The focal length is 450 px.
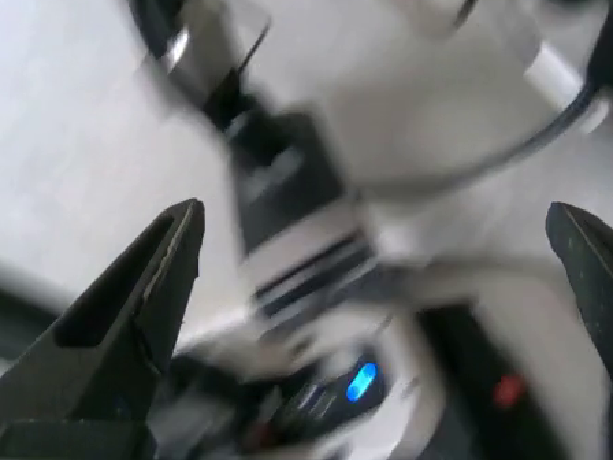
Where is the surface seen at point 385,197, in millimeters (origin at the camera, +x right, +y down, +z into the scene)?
(175, -71, 977)

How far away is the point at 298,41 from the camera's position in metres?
0.697

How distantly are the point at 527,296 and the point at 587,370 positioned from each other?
157 millimetres

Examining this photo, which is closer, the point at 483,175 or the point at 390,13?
the point at 390,13

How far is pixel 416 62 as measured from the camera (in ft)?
2.423

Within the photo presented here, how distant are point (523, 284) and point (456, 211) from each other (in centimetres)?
24.1

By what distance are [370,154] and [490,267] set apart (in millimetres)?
326

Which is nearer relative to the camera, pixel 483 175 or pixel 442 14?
pixel 442 14

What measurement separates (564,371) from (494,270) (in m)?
0.231

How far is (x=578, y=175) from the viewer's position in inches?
32.72

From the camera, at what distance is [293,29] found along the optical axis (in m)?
0.683

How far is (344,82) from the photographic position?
2.482 ft

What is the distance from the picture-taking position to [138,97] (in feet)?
2.423

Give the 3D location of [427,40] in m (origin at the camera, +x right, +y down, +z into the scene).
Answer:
(0.199, -0.311, 0.713)

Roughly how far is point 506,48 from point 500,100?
4.06 inches

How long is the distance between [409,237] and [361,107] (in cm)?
35.8

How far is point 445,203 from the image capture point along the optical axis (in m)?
0.998

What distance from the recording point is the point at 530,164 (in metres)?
0.899

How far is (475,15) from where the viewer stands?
2.329ft

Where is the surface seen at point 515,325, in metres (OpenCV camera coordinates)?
(0.362, 0.165, 0.747)
